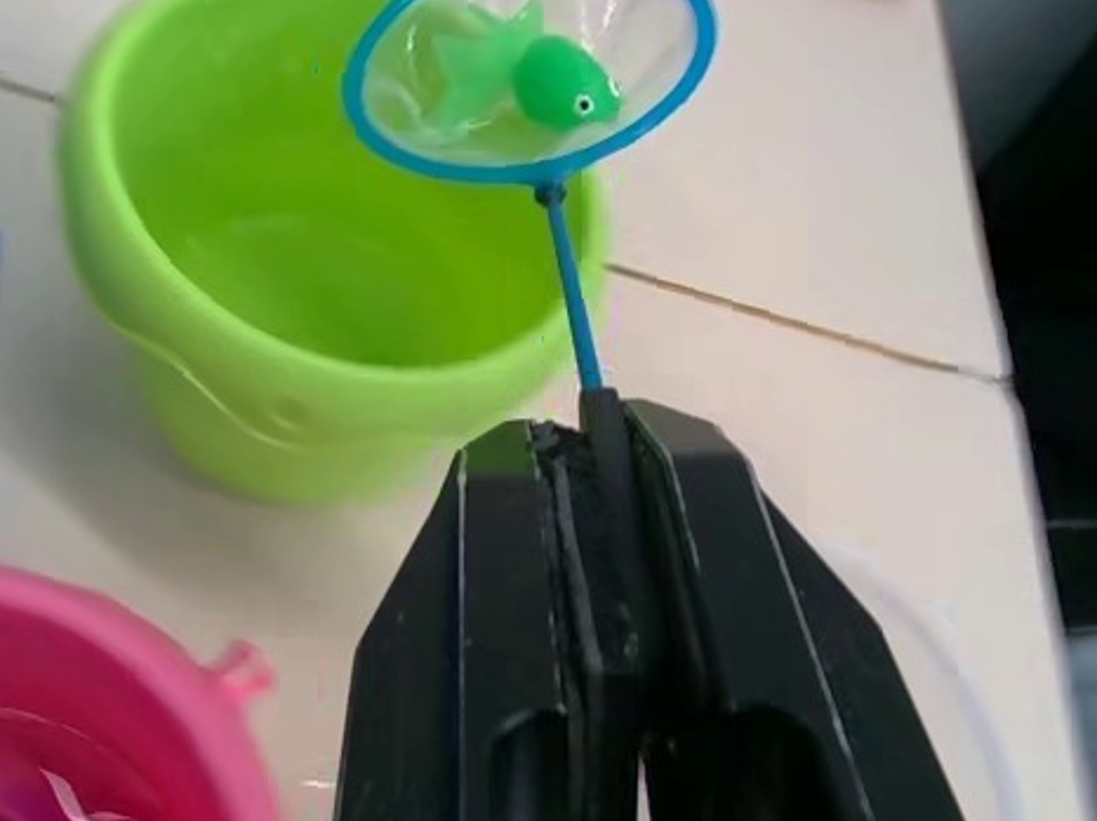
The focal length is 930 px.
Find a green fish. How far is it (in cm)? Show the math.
Pixel: (559, 81)
Edge pixels: (439, 65), (599, 65)
Span in pixels = 599 - 439 = 160 px
Physical span ≈ 3.2 cm
Distance = focal length × physical span / span in pixels = 930 × 3.2 / 160 = 18.6 cm
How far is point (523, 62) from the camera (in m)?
0.18
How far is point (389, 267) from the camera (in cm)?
26.6
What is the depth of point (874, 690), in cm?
6.1
